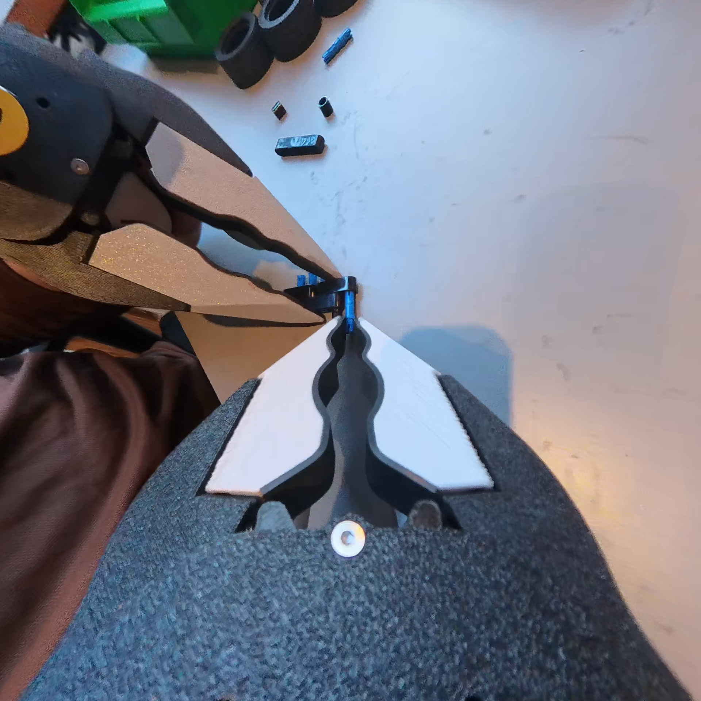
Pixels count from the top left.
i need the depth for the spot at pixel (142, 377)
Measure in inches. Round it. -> Approx. 10 inches.
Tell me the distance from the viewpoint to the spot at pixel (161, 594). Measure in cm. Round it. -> Approx. 4 centimetres.
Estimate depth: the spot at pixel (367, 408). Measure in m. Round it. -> Approx. 0.15 metres.
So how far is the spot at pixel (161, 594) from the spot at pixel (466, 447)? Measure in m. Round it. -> Approx. 0.07 metres.
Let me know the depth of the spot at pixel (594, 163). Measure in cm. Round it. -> Approx. 12 centimetres.
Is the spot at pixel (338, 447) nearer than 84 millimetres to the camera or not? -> No.
